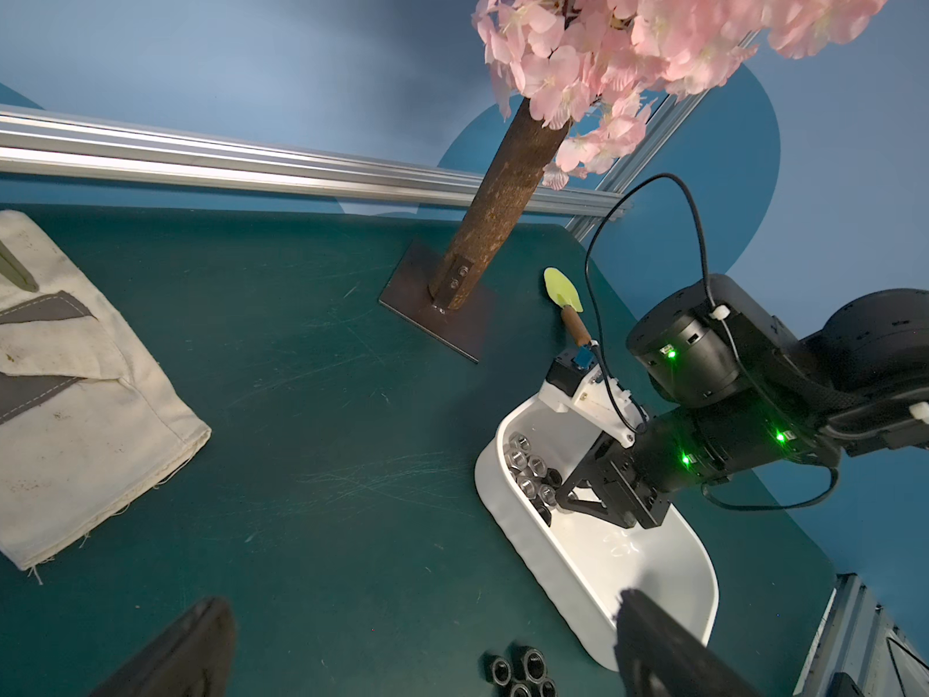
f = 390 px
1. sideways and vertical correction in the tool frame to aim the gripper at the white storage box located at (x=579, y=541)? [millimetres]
Aligning the claw with the white storage box located at (x=579, y=541) in the end effector's frame takes 159 millimetres to the right and 235 millimetres down.
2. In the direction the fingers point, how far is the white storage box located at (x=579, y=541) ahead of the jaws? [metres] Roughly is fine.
About 0.22 metres along the axis.
